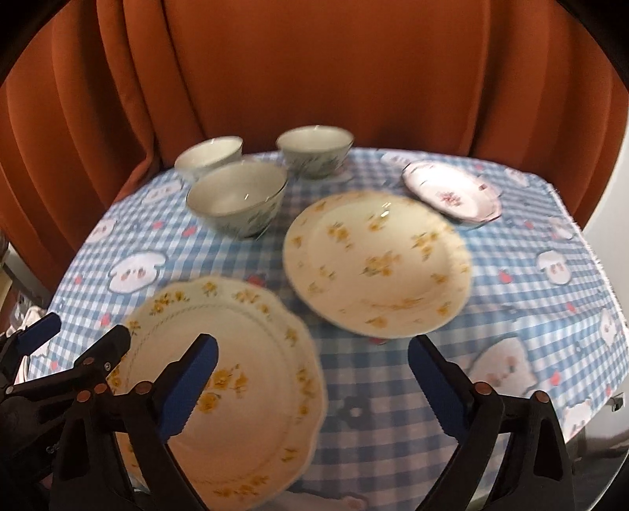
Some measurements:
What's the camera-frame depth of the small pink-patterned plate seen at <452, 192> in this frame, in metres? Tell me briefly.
It's about 0.359 m away.
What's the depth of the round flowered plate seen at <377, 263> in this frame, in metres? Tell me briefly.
It's about 0.263 m away.
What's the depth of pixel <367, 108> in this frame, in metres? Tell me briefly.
It's about 0.394 m away.
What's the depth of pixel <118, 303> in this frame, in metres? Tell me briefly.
It's about 0.245 m away.
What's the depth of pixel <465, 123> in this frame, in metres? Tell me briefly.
It's about 0.377 m away.
